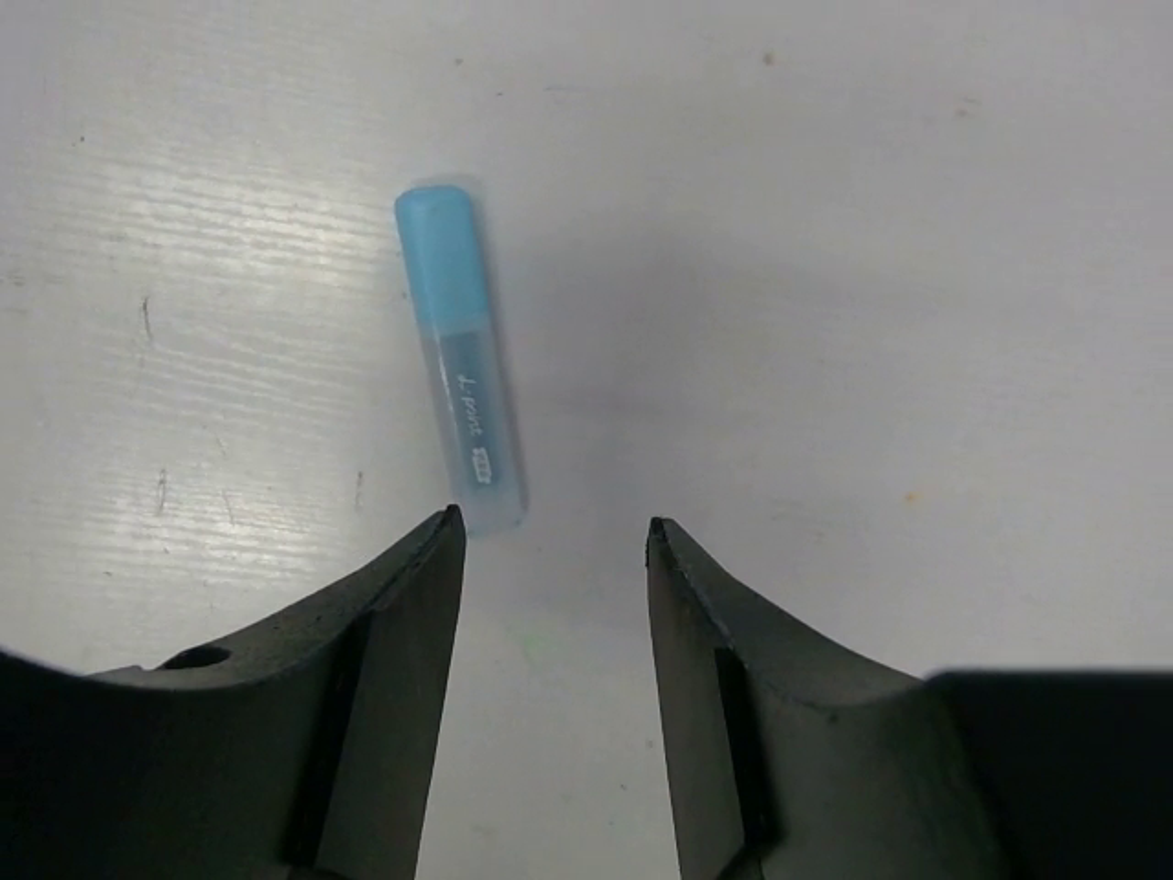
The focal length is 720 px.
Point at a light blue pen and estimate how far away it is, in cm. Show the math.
Position in the image: (433, 215)
Edge pixels: (429, 188), (495, 530)
Apparent size = √((495 − 429)² + (530 − 188)²) = 348 px
Actual size ≈ 11.6 cm
Depth = focal length × actual size / apparent size = 720 × 11.6 / 348 = 24.0 cm
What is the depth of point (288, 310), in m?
0.23
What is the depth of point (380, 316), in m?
0.24
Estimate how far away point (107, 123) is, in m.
0.21
